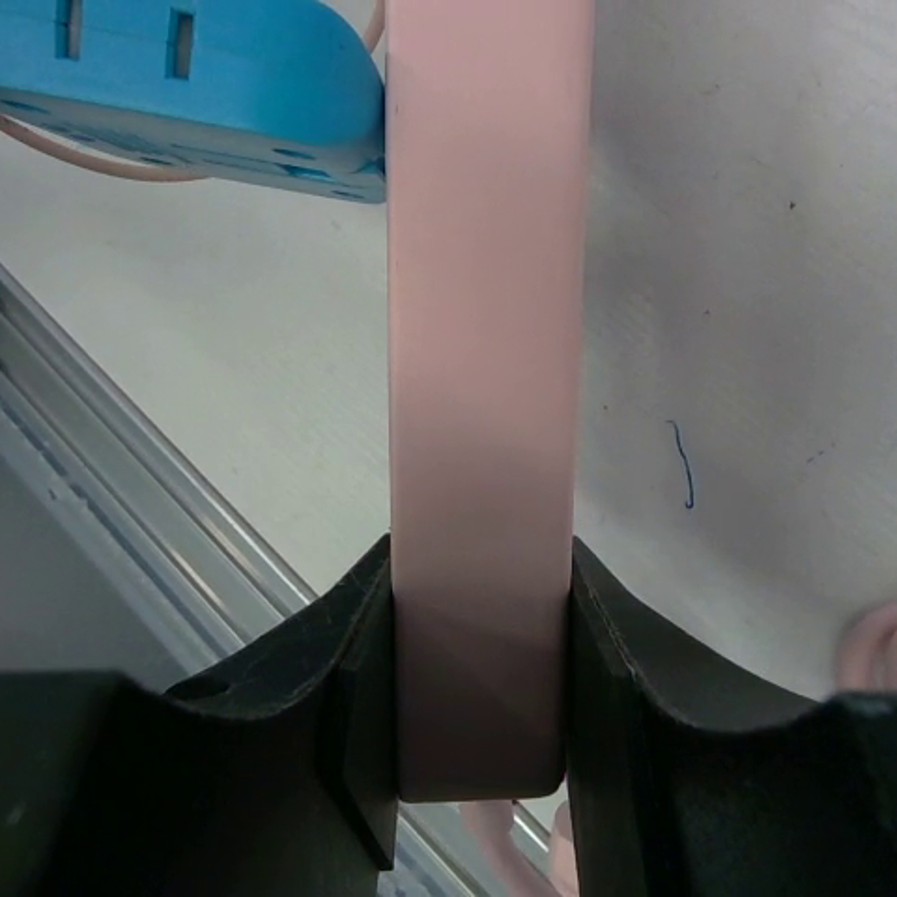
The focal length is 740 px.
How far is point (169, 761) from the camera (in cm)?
4.5
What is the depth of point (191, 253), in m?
0.268
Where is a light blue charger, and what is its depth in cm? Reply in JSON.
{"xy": [258, 92], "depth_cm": 8.5}
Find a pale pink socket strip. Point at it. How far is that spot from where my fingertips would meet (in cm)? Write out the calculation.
Where the fingertips would meet: pixel (484, 548), depth ≈ 14.9 cm
Pale pink socket strip: pixel (486, 129), depth ≈ 9.5 cm
Forward = object depth - fingertip depth = 9.5 - 14.9 = -5.4 cm
Right of the fingertips ≈ 0.1 cm
Down from the fingertips ≈ -6.1 cm
Distance = √(forward² + right² + down²) = √((-5.4)² + 0.1² + (-6.1)²) = 8.1 cm
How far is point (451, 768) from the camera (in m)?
0.116
